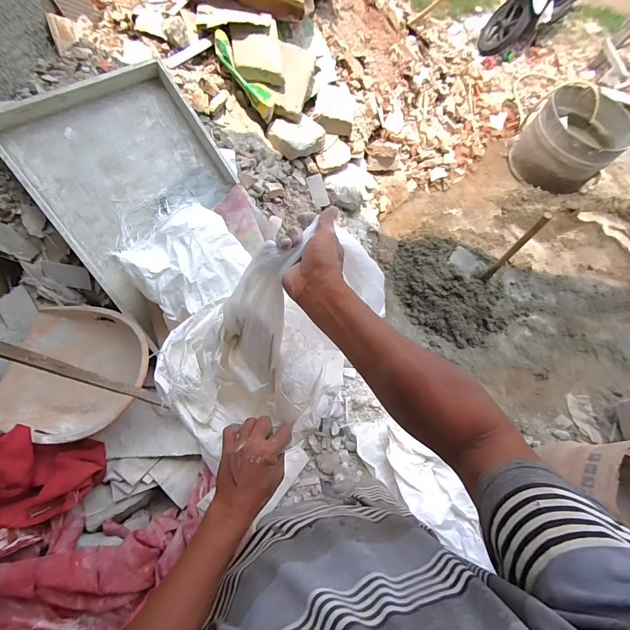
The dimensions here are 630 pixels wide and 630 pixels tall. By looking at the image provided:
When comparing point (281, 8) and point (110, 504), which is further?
point (281, 8)

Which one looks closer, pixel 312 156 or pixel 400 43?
pixel 312 156

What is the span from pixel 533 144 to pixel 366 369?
2572mm

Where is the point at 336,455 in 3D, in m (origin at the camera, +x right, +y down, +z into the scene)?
(0.082, 0.552, 1.320)

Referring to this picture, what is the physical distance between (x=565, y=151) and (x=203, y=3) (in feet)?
6.936

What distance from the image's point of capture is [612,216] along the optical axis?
85.23 inches

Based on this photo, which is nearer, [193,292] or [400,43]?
[193,292]

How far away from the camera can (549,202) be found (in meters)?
2.214

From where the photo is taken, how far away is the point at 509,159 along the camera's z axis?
2382 mm

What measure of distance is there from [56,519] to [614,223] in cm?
314.1

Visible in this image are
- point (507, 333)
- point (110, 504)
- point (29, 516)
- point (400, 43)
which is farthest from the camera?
point (400, 43)

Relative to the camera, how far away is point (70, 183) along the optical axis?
1.151 metres

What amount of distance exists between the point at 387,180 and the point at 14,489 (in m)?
2.185

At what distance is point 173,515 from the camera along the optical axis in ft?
3.547

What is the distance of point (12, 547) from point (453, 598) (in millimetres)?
1151

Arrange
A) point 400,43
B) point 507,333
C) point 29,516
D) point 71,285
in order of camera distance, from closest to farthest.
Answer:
point 29,516 → point 71,285 → point 507,333 → point 400,43

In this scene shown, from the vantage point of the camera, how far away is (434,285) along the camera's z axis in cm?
182.8

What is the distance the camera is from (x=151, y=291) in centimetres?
102.2

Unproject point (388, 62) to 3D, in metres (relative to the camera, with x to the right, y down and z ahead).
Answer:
(0.433, -1.498, 1.996)

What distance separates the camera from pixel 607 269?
2099mm

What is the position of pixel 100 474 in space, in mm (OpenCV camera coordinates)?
(-655, 486, 1027)

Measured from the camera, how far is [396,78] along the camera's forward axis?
6.617 feet

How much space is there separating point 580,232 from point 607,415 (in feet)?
3.974
